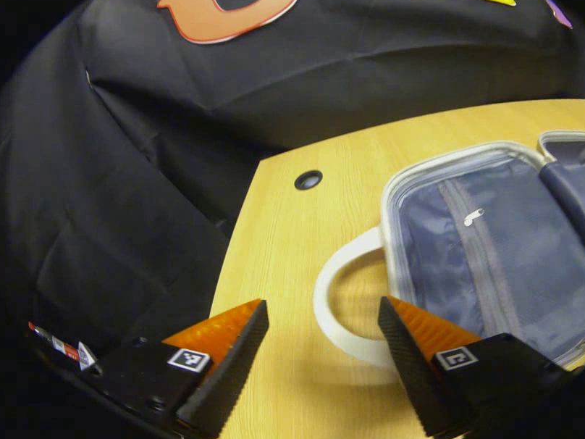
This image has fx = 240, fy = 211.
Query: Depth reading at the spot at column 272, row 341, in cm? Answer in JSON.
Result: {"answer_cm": 22.6}
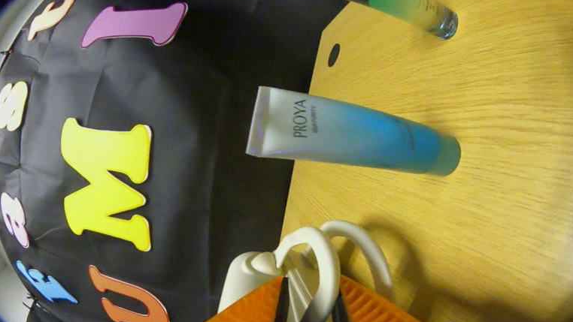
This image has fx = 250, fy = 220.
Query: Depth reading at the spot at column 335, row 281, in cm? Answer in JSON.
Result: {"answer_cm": 10.7}
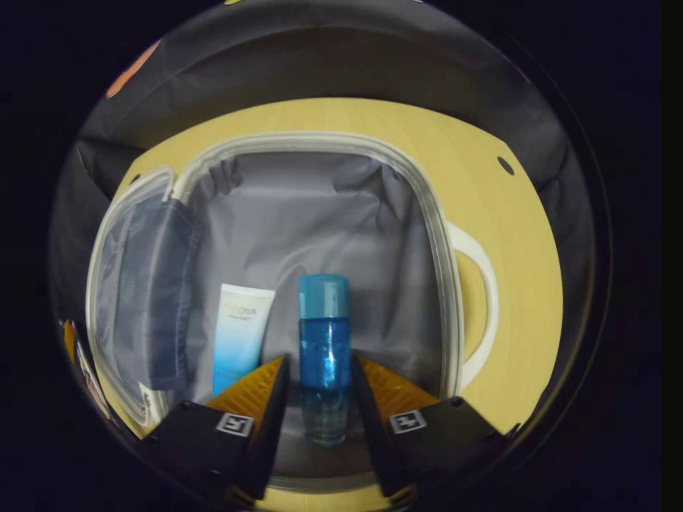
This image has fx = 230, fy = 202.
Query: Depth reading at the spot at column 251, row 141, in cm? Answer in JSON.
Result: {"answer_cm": 18.6}
